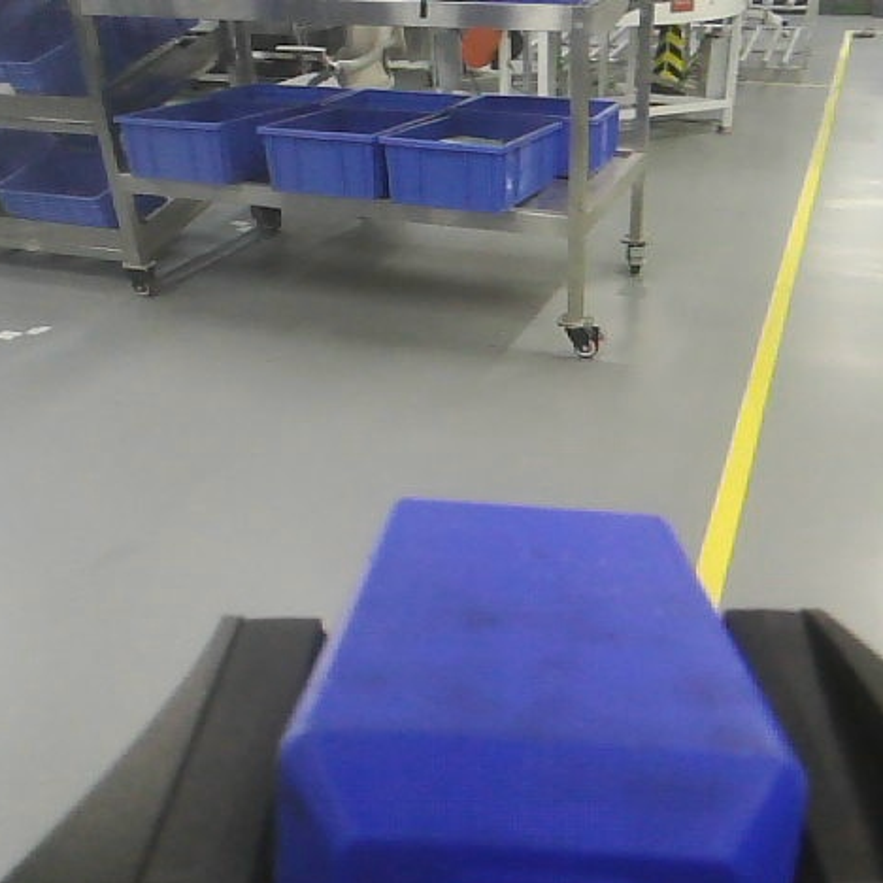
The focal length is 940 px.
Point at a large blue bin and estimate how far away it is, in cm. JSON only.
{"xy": [536, 725], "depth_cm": 7.8}
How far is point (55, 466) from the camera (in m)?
2.023
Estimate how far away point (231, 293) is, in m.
2.858
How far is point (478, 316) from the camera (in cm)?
266.3
